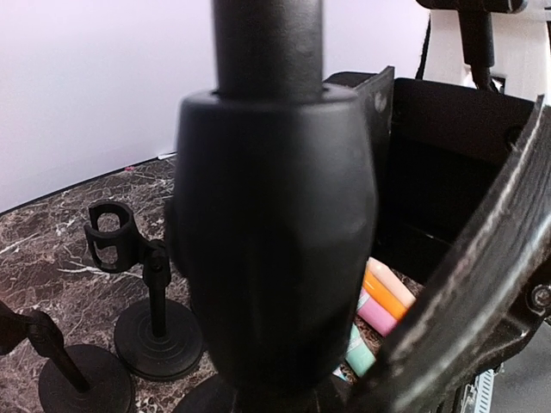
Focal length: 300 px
The distance from the camera to the small stand at 157,318 is 280 millimetres.
The distance from the camera to the surface at 417,150 is 88 millimetres.
The distance from the camera to the surface at 380,95 is 82 millimetres.
